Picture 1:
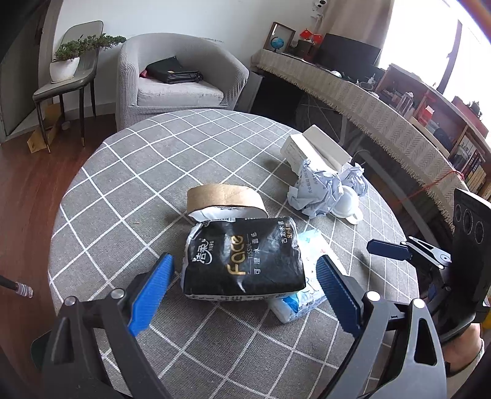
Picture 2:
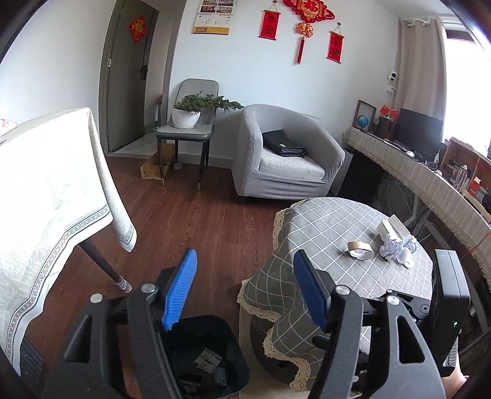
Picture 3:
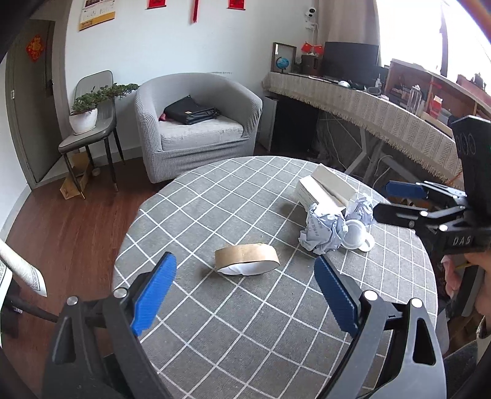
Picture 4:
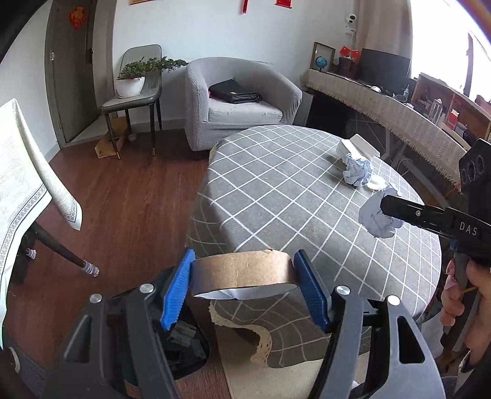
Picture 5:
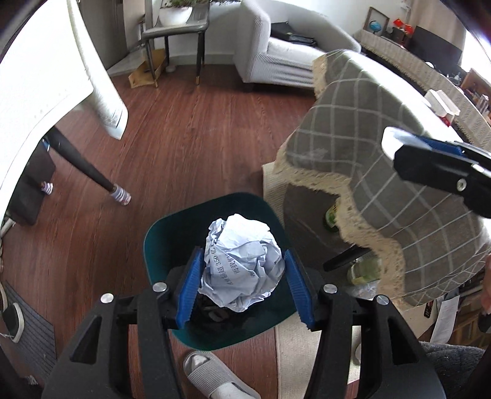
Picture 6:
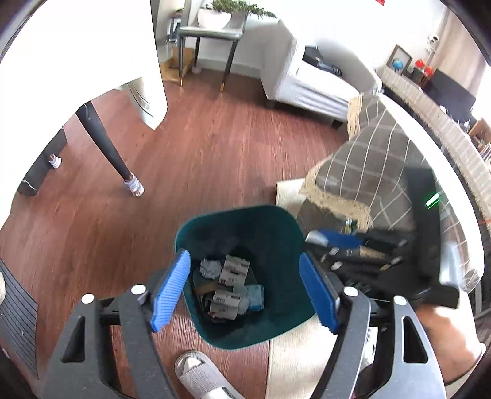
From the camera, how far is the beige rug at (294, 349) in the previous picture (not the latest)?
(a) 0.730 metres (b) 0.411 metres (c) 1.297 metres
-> (b)
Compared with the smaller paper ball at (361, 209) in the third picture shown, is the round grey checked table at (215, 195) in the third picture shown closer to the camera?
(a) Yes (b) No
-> (b)
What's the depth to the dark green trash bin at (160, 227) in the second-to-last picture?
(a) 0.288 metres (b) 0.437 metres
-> (a)
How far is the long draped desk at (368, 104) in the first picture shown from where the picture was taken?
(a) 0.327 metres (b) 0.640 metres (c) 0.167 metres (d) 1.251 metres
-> (b)
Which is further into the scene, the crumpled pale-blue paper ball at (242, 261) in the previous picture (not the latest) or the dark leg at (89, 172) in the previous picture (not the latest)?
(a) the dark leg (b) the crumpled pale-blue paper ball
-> (a)
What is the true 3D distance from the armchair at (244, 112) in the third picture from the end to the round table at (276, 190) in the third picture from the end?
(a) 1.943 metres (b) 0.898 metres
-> (b)
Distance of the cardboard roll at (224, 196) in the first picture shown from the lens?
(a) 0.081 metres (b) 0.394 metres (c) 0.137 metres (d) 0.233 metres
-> (c)
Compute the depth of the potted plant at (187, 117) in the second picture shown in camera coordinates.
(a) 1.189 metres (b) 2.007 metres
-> (a)
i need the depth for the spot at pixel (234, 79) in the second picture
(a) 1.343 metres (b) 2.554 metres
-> (a)
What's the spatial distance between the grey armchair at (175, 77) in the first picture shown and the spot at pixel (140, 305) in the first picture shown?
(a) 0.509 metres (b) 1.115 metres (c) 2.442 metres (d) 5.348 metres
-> (b)
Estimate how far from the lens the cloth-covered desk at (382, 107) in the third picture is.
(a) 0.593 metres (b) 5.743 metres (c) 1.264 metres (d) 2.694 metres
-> (a)
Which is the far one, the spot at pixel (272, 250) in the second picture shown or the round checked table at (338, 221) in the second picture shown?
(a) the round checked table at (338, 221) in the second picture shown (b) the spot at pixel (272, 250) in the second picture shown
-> (b)
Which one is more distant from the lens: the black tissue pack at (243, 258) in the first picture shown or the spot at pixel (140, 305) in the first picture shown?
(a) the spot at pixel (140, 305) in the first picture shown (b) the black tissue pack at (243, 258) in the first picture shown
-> (b)
